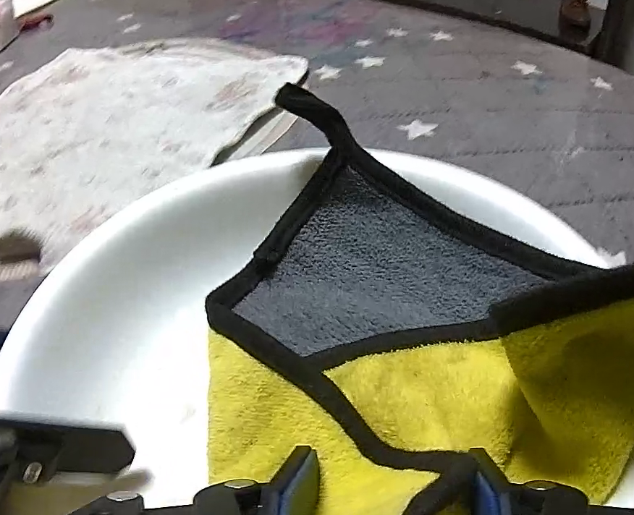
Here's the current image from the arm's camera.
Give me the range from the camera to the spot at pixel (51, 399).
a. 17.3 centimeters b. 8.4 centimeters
a. 17.3 centimeters
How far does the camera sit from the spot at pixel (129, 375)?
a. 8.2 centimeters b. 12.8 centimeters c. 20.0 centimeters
c. 20.0 centimeters
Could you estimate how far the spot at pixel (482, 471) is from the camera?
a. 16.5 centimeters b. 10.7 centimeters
b. 10.7 centimeters
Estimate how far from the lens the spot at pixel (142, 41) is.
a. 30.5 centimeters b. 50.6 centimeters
b. 50.6 centimeters
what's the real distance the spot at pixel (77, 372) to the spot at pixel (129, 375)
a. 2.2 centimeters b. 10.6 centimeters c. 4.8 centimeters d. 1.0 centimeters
a. 2.2 centimeters
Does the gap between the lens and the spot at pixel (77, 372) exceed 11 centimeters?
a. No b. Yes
b. Yes
